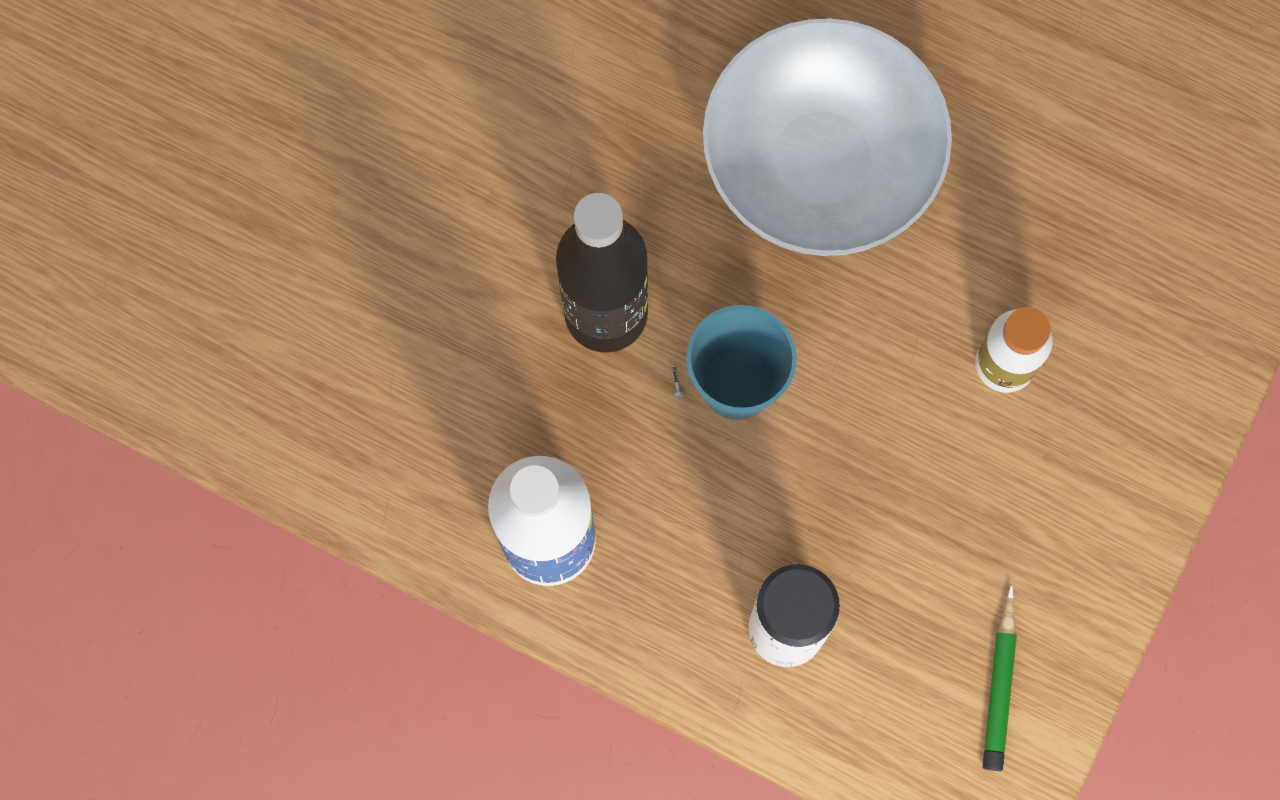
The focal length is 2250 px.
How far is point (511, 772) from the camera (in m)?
2.184
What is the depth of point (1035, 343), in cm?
150.4
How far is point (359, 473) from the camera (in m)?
1.588
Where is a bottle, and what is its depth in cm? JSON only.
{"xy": [603, 276], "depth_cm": 144.6}
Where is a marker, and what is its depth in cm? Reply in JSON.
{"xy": [1000, 689], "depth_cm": 153.8}
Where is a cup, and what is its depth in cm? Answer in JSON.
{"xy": [741, 360], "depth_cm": 160.0}
